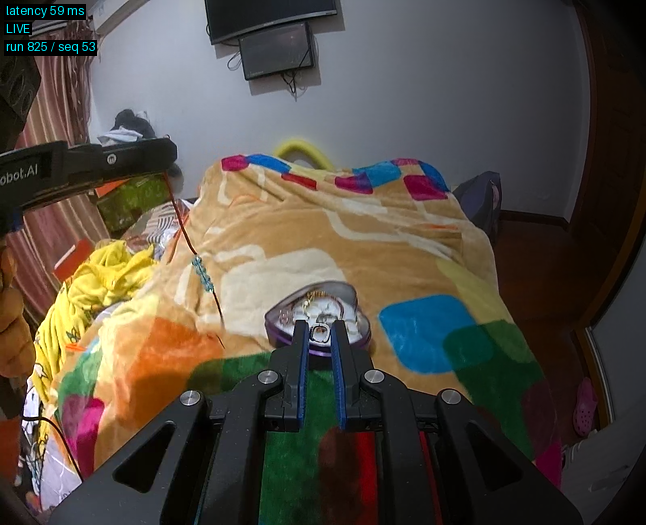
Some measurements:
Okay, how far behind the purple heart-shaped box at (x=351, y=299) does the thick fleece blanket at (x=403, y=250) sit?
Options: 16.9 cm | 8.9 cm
8.9 cm
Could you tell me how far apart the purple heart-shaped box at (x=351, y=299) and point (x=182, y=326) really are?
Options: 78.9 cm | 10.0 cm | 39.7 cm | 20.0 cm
20.0 cm
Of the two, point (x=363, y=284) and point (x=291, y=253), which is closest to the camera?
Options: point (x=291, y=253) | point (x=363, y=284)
point (x=363, y=284)
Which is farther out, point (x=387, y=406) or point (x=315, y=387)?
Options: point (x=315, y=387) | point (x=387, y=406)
point (x=315, y=387)
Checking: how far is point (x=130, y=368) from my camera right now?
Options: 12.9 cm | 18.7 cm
18.7 cm
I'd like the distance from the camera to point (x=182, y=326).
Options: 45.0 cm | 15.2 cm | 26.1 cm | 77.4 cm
26.1 cm
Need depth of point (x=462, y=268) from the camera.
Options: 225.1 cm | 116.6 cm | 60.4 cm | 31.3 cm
31.3 cm
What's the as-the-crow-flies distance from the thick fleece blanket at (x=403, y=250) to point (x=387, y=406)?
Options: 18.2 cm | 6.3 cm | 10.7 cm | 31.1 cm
31.1 cm
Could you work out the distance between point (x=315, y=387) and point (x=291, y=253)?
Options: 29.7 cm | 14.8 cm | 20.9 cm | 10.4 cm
20.9 cm
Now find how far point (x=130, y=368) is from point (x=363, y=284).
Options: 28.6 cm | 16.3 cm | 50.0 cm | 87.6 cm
28.6 cm
